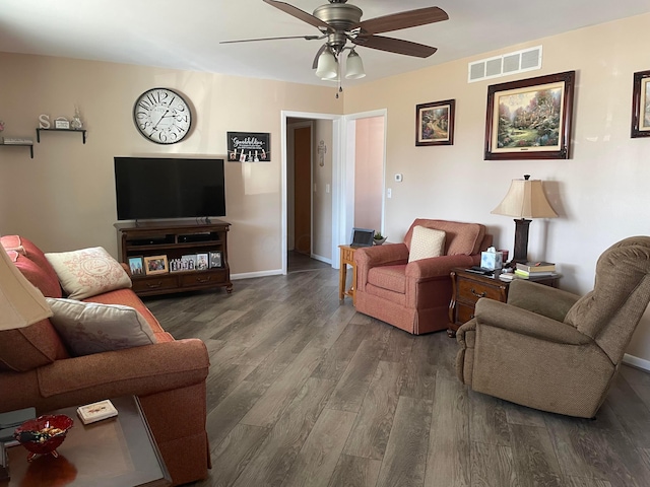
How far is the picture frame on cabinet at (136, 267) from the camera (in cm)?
481.6
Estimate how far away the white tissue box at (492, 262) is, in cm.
384.4
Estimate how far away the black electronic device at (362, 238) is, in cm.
498.8
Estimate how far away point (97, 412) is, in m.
1.586
